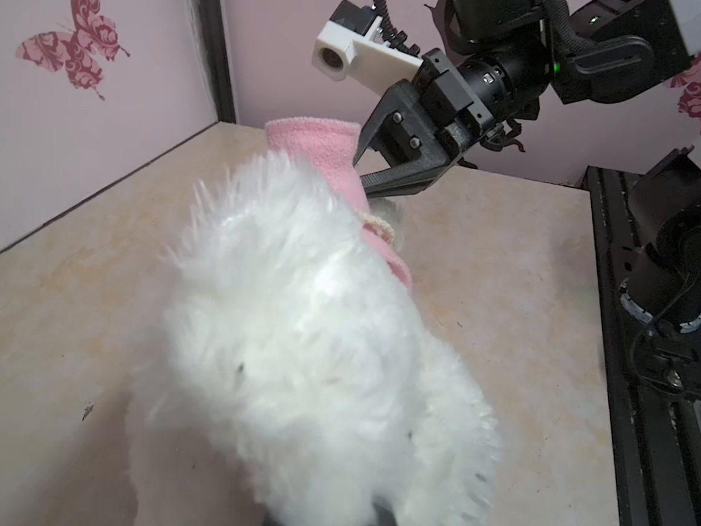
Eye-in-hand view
Given pixel (98, 74) and pixel (192, 41), return the one farther from the camera. Answer in a sentence. Of pixel (98, 74) and pixel (192, 41), the more distant from the viewpoint is pixel (192, 41).
Give me the depth of pixel (604, 240). (in cm) Answer in a sentence. Relative to the camera, pixel (604, 240) sits at a depth of 55.2 cm.
From this vantage point, how far off is pixel (143, 41)? (in cm) Answer in a sentence. The camera depth at pixel (143, 41) is 69.0 cm.
